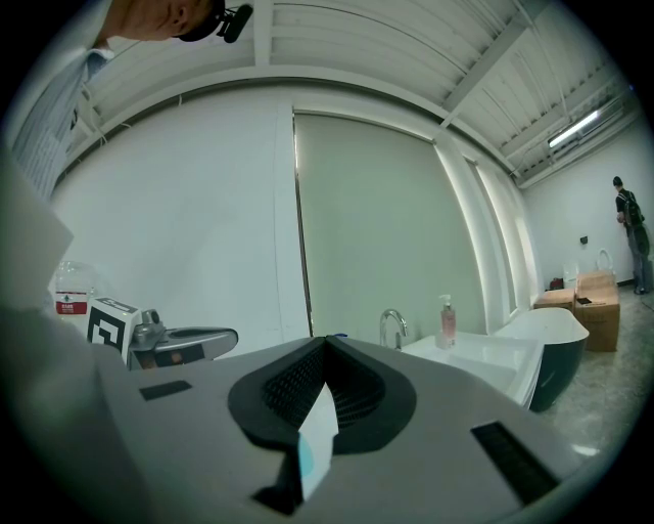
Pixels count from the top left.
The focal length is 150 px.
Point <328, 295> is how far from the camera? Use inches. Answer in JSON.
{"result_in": 29.1}
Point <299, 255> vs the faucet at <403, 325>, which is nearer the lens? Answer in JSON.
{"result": "faucet at <403, 325>"}
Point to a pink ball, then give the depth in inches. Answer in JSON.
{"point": null, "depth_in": null}
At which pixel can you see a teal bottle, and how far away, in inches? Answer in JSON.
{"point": null, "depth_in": null}
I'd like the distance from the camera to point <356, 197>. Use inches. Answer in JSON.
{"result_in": 35.4}
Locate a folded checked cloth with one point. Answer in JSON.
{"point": null}
